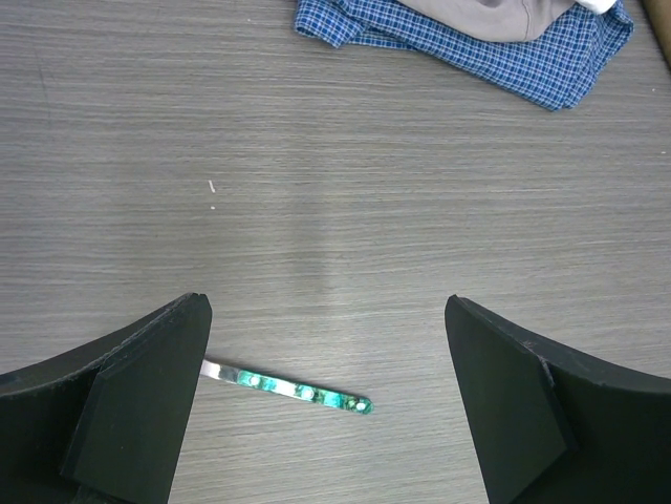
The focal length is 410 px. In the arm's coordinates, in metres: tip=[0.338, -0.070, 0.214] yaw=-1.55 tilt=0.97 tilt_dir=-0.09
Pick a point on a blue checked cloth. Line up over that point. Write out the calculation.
Blue checked cloth: at (553, 68)
Going straight down, the gripper lands at: (294, 296)
Gap right in the image ≈ 0.228 m
Gap up in the image ≈ 0.201 m
Image right, in the arm's axes = (cos(yaw), sin(yaw)) = (cos(-1.55), sin(-1.55)) = (0.021, -1.000)
Image up, in the arm's axes = (-sin(yaw), cos(yaw)) = (1.000, 0.021)
Move = gap right * image right + gap up * image up = 0.228 * (0.021, -1.000) + 0.201 * (1.000, 0.021) = (0.206, -0.224) m
Target = tip + move = (0.338, -0.070) + (0.206, -0.224) = (0.544, -0.294) m
Length of the move = sqrt(0.206^2 + (-0.224)^2) = 0.304 m
Already lined up (within 0.02 m)? 0.304 >= 0.02, so no
